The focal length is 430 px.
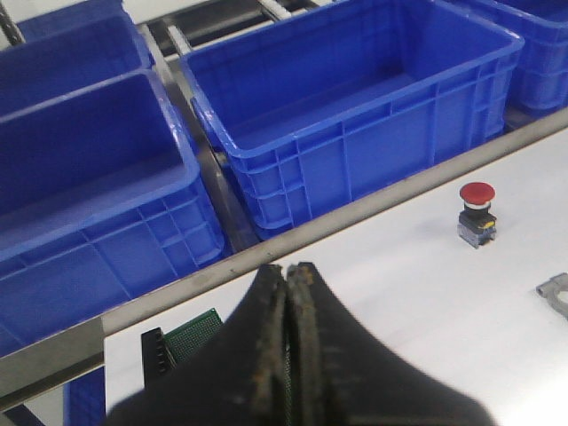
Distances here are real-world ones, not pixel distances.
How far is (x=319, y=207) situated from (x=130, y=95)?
0.377 m

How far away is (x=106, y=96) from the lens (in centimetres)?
72.2

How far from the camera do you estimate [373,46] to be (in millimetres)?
855

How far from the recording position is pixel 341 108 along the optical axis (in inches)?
32.33

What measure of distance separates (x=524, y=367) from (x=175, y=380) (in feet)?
1.496

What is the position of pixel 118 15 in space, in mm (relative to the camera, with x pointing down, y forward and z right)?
(-386, 954, -362)

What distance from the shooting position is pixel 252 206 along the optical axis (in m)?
0.603

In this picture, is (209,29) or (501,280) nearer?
(501,280)

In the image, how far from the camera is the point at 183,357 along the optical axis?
44.2 cm

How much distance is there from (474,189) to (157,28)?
113.0 cm

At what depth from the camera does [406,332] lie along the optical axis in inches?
19.03

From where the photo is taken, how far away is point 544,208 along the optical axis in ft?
1.911

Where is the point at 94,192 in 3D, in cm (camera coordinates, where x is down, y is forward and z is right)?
(-0.2, 77.5, -33.7)

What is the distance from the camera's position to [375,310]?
516 millimetres

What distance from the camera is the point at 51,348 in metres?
0.562

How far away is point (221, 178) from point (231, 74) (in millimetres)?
195

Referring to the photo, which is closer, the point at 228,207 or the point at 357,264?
the point at 357,264

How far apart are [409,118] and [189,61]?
1.252ft

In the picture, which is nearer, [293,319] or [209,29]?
[293,319]

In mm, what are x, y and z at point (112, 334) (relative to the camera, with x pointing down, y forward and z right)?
(188, 586, -230)

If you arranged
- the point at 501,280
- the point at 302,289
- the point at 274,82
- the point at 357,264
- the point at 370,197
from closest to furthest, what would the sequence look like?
1. the point at 302,289
2. the point at 501,280
3. the point at 357,264
4. the point at 370,197
5. the point at 274,82

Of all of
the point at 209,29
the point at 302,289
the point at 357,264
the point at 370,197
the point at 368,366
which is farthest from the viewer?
the point at 209,29

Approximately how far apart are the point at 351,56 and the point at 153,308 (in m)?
0.580
